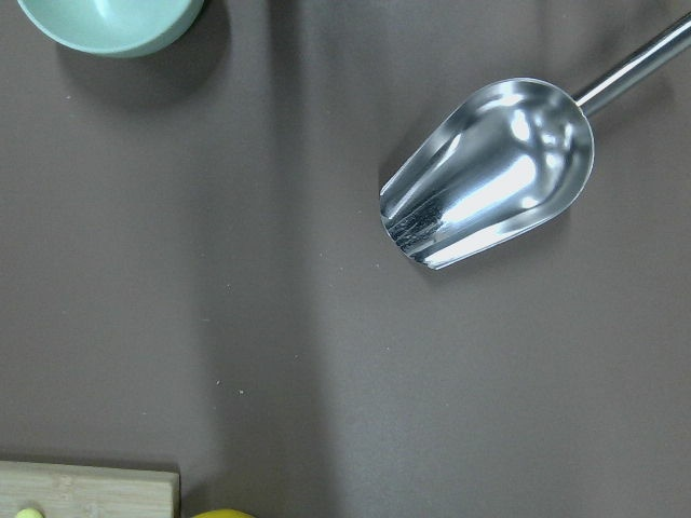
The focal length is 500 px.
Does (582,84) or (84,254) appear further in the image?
(84,254)

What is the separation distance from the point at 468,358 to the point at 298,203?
17.3cm

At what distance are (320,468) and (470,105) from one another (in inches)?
11.39

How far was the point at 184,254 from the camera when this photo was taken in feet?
1.26

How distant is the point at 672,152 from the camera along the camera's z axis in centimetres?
35.9

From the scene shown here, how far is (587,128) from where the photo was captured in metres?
0.31

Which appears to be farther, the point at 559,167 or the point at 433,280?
the point at 433,280

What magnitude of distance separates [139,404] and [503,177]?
324 mm

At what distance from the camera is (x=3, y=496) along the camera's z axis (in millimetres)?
385

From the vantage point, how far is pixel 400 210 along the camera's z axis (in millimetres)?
365

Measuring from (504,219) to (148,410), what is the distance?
0.31m

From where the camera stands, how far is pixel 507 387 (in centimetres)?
37.4

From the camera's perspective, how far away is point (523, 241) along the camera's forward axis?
0.37m

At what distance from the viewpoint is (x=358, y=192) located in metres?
0.37

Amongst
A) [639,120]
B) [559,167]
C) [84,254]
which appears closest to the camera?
[559,167]

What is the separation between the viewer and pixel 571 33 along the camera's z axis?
1.178 feet

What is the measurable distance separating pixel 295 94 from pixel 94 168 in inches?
6.50

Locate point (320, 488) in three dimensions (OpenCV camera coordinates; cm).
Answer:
(-2.1, 17.9, 38.6)

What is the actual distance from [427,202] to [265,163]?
124 millimetres

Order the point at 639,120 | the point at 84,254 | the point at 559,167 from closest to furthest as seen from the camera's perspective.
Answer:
the point at 559,167, the point at 639,120, the point at 84,254

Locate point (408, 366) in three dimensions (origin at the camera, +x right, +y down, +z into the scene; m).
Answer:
(0.047, 0.082, 0.377)

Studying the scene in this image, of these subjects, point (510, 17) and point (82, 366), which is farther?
point (82, 366)

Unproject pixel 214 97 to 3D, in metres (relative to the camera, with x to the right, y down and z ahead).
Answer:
(-0.100, -0.120, 0.376)
